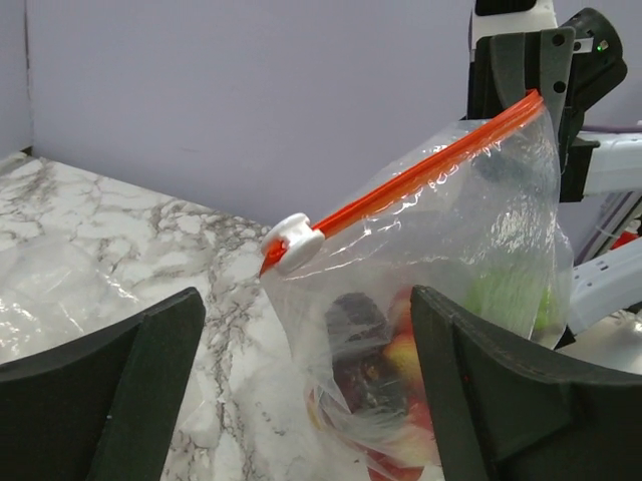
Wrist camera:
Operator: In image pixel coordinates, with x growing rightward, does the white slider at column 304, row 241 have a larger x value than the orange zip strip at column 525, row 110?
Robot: no
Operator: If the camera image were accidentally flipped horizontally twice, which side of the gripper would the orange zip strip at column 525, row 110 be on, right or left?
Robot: right
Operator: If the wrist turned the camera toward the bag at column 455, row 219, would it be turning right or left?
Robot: right
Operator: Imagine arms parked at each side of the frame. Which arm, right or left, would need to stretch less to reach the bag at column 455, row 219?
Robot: right
